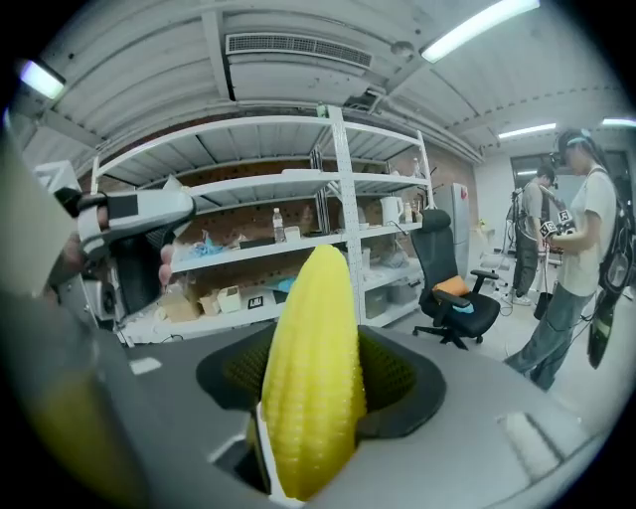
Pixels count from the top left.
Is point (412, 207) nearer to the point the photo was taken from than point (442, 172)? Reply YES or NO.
YES.
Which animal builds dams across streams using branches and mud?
The beaver
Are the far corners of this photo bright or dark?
The corners are dark because of the round fisheye view.
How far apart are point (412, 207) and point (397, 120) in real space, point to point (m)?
1.33
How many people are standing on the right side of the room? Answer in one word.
Two
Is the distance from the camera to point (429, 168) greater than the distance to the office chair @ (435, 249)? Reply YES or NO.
YES.
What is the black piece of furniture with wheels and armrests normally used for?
Sitting on
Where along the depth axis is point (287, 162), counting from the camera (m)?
1.40
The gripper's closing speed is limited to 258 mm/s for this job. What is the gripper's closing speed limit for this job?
258 mm/s
